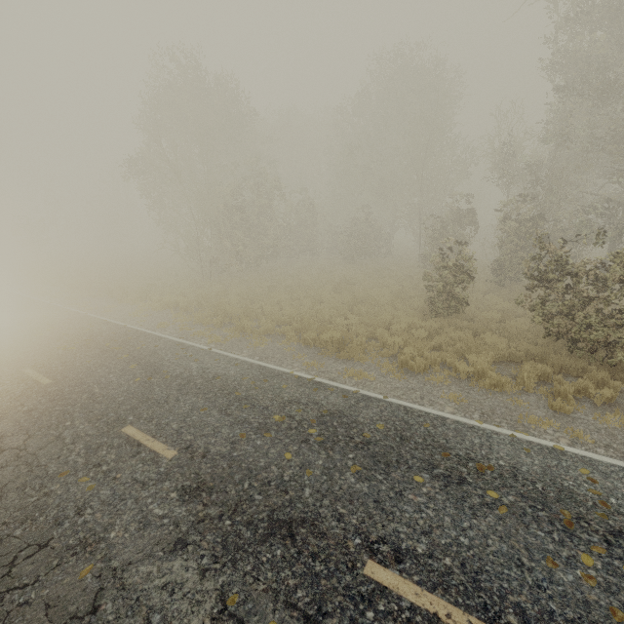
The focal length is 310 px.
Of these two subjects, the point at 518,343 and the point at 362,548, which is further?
the point at 518,343

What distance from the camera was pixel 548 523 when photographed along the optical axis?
406cm

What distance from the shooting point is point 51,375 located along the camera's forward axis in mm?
8195

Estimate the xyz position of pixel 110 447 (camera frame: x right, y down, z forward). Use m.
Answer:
(-3.60, 2.42, 5.59)

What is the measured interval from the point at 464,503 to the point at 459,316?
856 centimetres

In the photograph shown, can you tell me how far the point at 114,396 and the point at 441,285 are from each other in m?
10.2

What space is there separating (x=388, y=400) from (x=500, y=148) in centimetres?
1812

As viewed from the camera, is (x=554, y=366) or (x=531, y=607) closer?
(x=531, y=607)

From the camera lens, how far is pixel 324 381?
7820 mm

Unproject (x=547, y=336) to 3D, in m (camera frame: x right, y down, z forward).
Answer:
(6.83, 0.72, 9.05)

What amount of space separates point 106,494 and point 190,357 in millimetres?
4851

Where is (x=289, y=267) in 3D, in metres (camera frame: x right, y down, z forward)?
(-1.79, -3.46, 24.36)

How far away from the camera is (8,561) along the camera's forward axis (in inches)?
149

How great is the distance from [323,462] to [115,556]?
2938mm

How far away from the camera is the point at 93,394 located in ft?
23.9

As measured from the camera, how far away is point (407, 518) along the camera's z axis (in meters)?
4.16

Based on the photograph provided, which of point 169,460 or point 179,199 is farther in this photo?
point 179,199

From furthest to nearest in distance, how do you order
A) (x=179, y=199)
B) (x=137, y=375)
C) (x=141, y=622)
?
(x=179, y=199), (x=137, y=375), (x=141, y=622)

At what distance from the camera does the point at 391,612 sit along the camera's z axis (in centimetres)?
317

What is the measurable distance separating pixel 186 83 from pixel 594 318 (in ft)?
92.7

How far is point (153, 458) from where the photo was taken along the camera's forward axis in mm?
5285

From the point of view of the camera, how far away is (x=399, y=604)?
3.24 m

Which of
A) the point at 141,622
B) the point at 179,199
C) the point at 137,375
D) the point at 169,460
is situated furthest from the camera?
the point at 179,199
